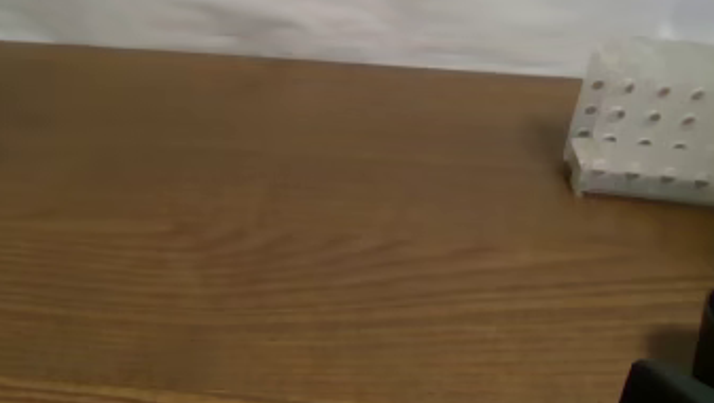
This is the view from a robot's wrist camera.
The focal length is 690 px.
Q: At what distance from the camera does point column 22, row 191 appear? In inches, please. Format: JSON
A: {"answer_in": 16.5}
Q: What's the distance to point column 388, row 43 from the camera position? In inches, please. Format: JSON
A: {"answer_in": 24.6}
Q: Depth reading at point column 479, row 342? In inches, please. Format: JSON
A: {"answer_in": 14.1}
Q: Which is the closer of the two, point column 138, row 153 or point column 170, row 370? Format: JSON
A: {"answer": "point column 170, row 370"}
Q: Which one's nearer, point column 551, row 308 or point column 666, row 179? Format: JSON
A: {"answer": "point column 551, row 308"}
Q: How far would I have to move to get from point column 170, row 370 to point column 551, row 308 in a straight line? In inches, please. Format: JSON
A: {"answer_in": 8.0}
